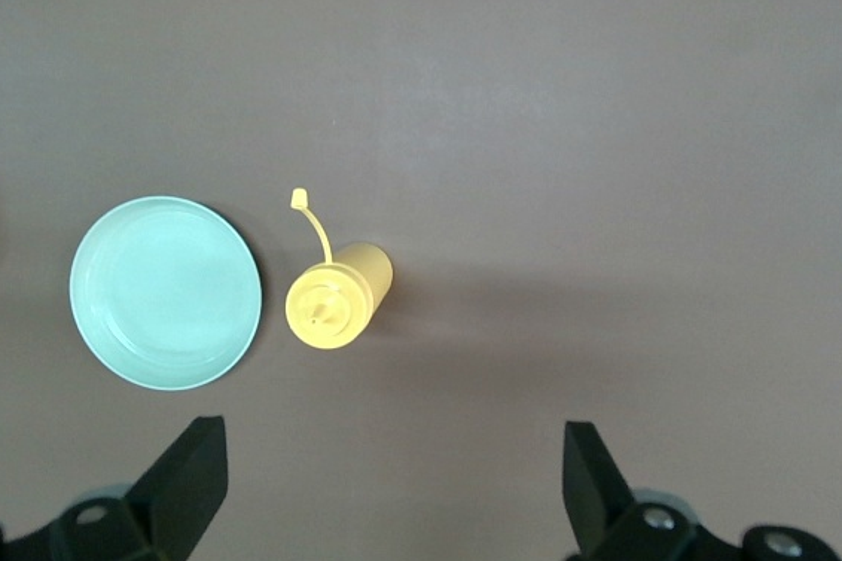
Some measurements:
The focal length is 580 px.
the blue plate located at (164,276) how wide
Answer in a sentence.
It measures about 19.6 centimetres.
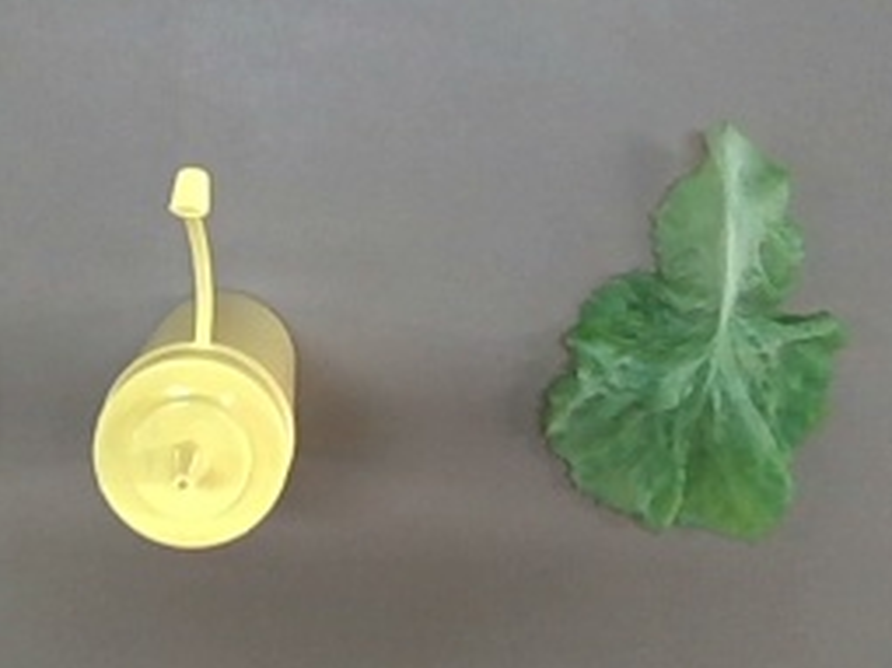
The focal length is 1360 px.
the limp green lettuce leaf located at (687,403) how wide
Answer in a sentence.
It measures about 10.7 centimetres.
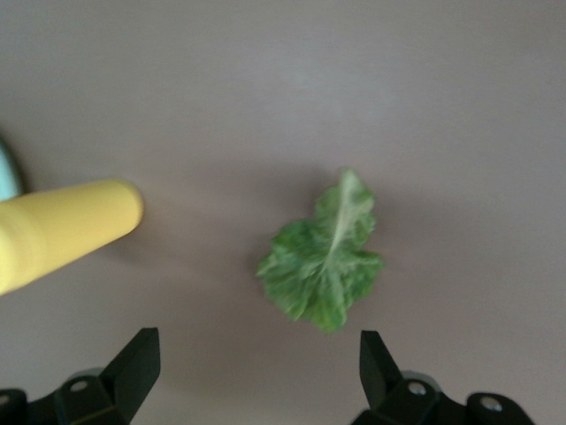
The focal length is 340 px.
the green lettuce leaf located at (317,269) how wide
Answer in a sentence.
It measures about 14.0 centimetres.
